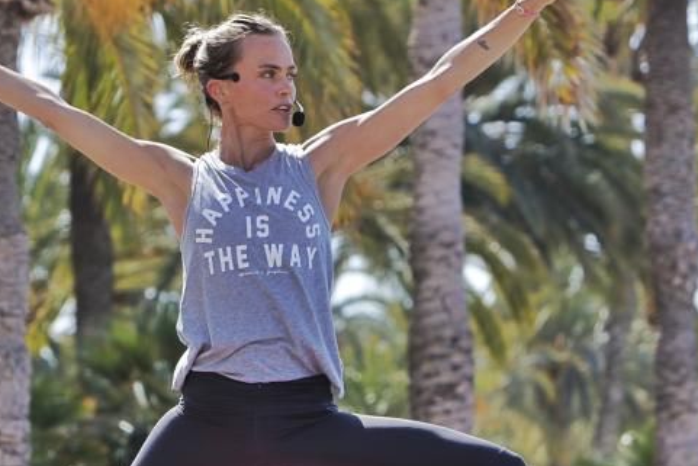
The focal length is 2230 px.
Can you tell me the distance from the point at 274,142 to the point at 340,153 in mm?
164

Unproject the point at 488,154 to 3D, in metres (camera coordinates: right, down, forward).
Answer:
(1.62, -0.91, 26.04)

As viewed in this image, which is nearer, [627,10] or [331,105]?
[331,105]

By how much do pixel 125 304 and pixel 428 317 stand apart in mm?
17422

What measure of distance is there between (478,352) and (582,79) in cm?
3579

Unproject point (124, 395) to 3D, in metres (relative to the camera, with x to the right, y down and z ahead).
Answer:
(-2.00, 1.45, 19.79)

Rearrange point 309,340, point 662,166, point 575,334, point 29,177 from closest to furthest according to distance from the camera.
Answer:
point 309,340, point 662,166, point 29,177, point 575,334

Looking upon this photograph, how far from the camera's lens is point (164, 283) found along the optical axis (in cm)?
2812

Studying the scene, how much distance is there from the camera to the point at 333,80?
44.6ft

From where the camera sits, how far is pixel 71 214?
23.3 metres

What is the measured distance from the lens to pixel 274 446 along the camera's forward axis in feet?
16.5

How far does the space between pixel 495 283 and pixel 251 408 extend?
23295mm

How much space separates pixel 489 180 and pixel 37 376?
23.8 ft

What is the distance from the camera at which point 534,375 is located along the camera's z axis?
172ft

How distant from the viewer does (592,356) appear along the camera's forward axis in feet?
173

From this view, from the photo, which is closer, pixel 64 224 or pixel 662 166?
pixel 662 166

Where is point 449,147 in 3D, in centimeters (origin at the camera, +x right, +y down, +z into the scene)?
(66, -56, 1471)

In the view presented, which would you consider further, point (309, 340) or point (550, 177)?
point (550, 177)

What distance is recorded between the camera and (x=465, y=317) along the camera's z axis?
48.7 feet

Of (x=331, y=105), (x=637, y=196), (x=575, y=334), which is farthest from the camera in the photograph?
(x=575, y=334)

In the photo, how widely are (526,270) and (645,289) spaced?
151cm

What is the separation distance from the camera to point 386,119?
5371mm

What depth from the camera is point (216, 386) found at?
16.6 ft
